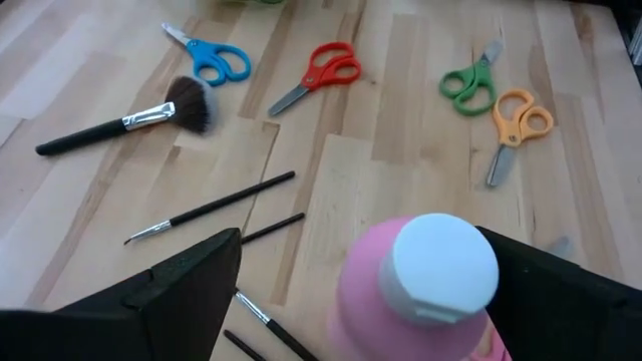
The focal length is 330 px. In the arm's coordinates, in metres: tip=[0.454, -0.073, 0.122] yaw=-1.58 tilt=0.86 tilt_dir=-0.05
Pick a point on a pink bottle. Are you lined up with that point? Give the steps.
Pink bottle: pixel (419, 274)
Where the gripper would land if it went straight down: (352, 242)
Offset right in the image ≈ 0.012 m
Offset up in the image ≈ -0.017 m
Image right, in the arm's axes = (cos(yaw), sin(yaw)) = (cos(-1.58), sin(-1.58)) = (-0.009, -1.000)
Image up, in the arm's axes = (-sin(yaw), cos(yaw)) = (1.000, -0.009)
Move = offset right × image right + offset up × image up = 0.012 × (-0.009, -1.000) + (-0.017) × (1.000, -0.009) = (-0.017, -0.012) m
Goal = tip + move = (0.454, -0.073) + (-0.017, -0.012) = (0.437, -0.085) m
Distance to move = √((-0.017)² + (-0.012)²) = 0.021 m
Lined up (within 0.02 m)? 0.021 ≥ 0.02, so no
